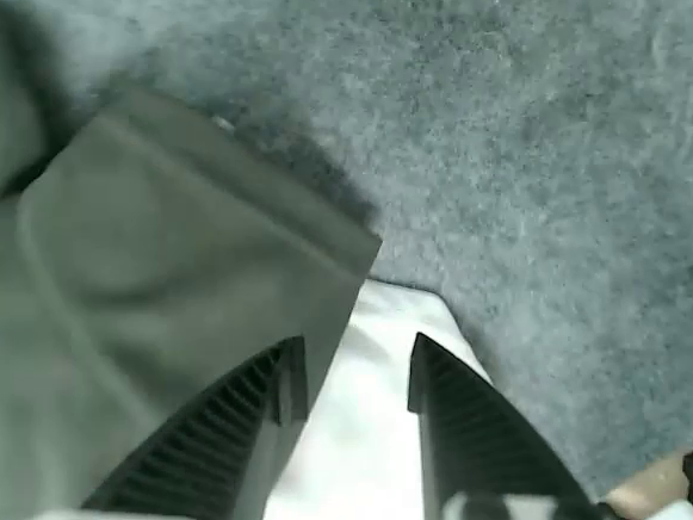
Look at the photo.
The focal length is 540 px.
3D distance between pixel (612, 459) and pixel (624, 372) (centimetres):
4
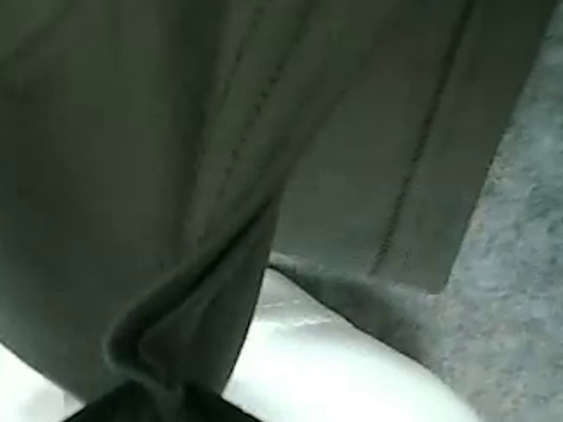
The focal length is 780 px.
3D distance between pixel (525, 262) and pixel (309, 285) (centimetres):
6
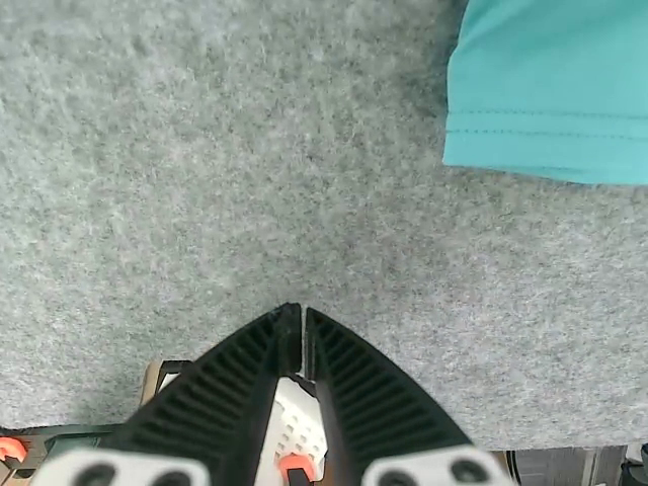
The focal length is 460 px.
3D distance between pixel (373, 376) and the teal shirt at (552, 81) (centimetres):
11
